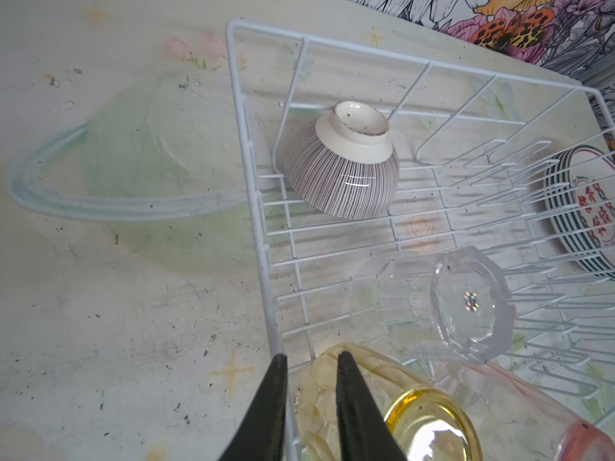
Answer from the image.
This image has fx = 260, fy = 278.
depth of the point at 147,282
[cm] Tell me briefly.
20.4 centimetres.
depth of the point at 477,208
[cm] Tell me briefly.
35.2 centimetres.
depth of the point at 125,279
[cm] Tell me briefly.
20.0 centimetres.
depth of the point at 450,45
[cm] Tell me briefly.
42.6 centimetres.
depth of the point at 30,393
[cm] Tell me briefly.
17.0 centimetres.
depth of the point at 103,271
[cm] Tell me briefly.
19.7 centimetres.
